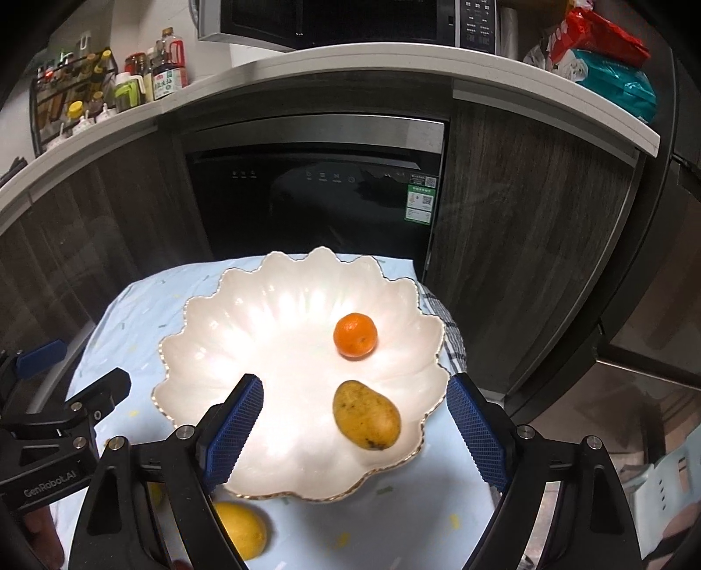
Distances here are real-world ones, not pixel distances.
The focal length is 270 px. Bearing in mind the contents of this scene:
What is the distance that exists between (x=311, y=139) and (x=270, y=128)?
0.291ft

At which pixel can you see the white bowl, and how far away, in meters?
(210, 333), 0.285 meters

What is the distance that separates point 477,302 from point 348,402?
38.2 cm

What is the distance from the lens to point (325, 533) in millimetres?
166

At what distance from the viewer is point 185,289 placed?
1.267ft

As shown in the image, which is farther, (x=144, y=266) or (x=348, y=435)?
(x=144, y=266)

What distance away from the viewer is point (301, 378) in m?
0.277

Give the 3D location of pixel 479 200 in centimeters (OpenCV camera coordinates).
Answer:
(19.4, -15.8, 36.9)

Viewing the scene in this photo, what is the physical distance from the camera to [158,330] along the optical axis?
32.4 centimetres

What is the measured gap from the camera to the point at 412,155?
361mm

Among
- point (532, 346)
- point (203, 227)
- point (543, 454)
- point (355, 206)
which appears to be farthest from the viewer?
point (203, 227)

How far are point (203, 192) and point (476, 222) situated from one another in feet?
2.047

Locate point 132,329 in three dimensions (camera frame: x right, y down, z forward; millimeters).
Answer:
(-352, 43, 320)

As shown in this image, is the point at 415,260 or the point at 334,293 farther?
the point at 415,260

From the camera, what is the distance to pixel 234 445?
79 millimetres

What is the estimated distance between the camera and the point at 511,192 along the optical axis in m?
0.336

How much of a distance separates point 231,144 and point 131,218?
0.305 metres

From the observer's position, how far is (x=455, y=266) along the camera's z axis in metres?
0.467
